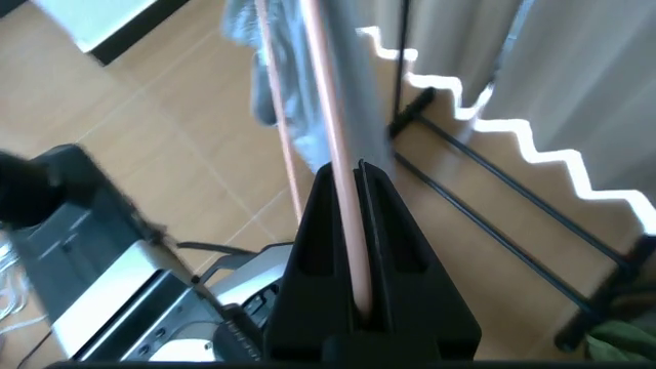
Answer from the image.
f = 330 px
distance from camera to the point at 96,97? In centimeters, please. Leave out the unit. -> 136.0
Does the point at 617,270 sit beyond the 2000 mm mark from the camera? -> No
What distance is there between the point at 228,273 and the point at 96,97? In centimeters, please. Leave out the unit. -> 103.5
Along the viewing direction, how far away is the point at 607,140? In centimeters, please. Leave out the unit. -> 86.1
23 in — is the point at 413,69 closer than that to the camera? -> No
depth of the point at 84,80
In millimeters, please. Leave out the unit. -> 1407
